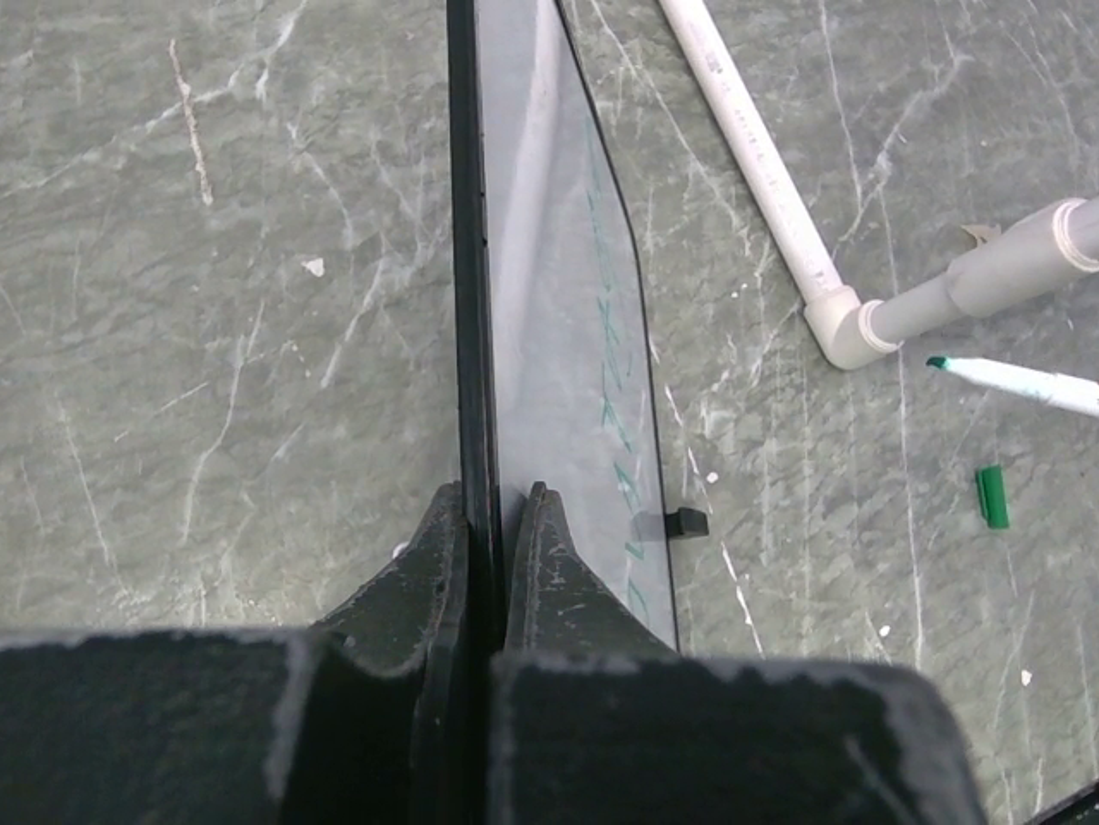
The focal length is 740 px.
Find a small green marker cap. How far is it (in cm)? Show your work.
Pixel: (989, 476)
Opposite edges: (987, 465), (997, 528)
Span in the image = √((997 - 987)² + (528 - 465)²) = 64 px
Real span ≈ 4.1 cm
Depth = focal length × real span / span in the image = 740 × 4.1 / 64 = 47.4 cm
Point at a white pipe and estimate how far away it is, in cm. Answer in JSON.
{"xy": [838, 318], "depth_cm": 45.7}
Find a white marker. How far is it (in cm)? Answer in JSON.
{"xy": [1070, 394], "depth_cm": 20.8}
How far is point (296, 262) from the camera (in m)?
0.410
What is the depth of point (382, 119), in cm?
44.4
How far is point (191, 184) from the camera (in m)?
0.405
